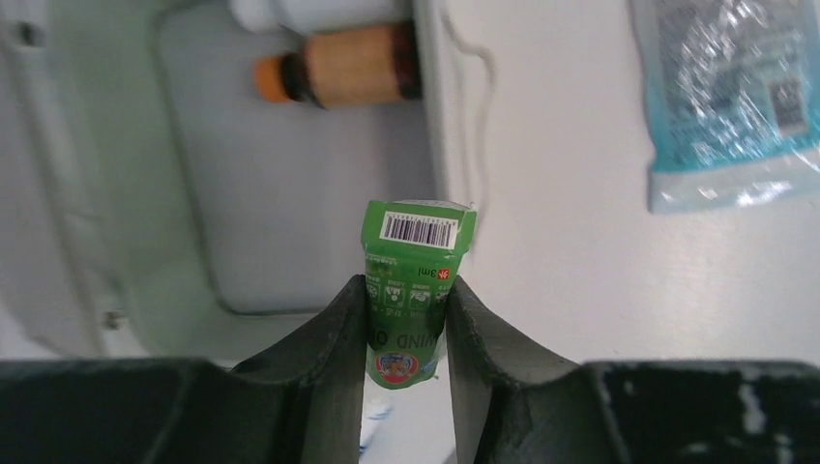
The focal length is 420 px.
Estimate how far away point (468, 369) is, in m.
0.08
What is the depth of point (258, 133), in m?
0.30
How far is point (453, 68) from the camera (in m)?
0.24
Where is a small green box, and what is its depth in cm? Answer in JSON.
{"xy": [418, 251], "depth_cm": 12.0}
